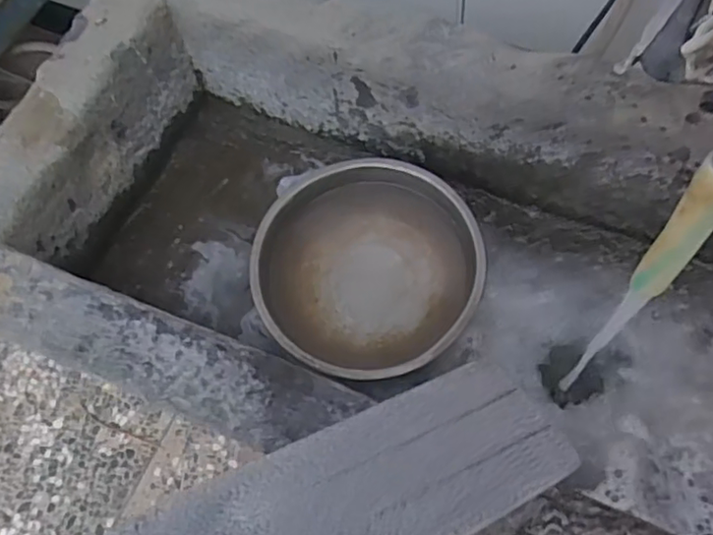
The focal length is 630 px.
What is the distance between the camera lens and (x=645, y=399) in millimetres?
677

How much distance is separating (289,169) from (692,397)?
1.784ft

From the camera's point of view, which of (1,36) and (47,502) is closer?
(1,36)

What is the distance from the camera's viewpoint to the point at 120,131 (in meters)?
0.747

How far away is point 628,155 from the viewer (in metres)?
0.640

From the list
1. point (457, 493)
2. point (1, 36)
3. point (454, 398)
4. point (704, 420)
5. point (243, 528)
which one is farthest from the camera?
point (1, 36)

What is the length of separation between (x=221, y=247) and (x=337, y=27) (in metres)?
0.297

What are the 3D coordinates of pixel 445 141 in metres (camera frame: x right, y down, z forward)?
(0.103, -0.146, 0.728)

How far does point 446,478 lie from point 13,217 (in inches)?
19.67

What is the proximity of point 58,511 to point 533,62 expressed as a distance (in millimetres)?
1160

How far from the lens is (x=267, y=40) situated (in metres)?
0.717

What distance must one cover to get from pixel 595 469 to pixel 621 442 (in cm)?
4.0

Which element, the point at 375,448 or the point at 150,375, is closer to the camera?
the point at 375,448

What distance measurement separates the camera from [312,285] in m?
0.739

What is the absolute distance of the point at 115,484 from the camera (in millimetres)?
1223

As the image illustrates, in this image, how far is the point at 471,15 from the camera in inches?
35.67

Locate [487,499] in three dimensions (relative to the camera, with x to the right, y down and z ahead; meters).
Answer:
(0.096, 0.170, 0.461)

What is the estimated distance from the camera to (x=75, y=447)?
125.4 cm

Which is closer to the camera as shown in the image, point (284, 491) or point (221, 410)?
point (284, 491)

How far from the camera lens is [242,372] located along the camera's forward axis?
55.6 centimetres

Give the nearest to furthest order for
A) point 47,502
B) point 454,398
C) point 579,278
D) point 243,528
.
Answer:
point 243,528 → point 454,398 → point 579,278 → point 47,502

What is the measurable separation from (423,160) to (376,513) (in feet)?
1.485

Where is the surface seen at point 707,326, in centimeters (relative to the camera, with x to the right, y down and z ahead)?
(38.8, 6.6, 69.0)
